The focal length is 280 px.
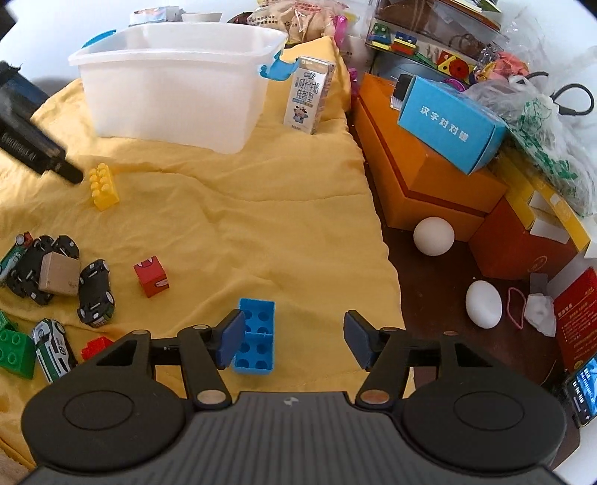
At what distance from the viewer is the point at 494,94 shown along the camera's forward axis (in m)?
0.241

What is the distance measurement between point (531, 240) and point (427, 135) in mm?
177

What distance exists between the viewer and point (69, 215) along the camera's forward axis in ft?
0.719

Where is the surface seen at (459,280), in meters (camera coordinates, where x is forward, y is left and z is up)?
(0.283, -0.190, -0.034)

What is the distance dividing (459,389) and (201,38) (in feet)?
1.616

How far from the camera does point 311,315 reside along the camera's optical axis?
8.05 inches

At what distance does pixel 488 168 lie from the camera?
267mm

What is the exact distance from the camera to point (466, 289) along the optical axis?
0.904 feet

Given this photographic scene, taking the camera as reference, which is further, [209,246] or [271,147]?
[271,147]

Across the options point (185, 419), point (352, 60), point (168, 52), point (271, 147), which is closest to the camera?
point (185, 419)

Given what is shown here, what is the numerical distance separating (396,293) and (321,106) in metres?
0.302

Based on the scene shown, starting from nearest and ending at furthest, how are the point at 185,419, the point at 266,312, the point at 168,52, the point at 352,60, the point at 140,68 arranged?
the point at 185,419
the point at 266,312
the point at 168,52
the point at 140,68
the point at 352,60

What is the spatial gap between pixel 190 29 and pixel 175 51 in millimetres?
186

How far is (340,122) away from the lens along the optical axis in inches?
16.48

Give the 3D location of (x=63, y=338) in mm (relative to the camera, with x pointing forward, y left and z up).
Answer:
(144, 170, -64)

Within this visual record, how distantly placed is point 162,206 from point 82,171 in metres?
0.092

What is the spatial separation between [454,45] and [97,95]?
64.8cm

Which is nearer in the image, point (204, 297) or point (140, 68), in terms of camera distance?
point (204, 297)

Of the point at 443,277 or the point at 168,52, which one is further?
the point at 443,277

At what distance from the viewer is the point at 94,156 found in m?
0.277

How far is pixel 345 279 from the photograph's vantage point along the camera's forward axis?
229mm

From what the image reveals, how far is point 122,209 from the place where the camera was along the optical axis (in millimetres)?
237

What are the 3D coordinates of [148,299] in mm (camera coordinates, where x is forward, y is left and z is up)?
(189, 112, -37)
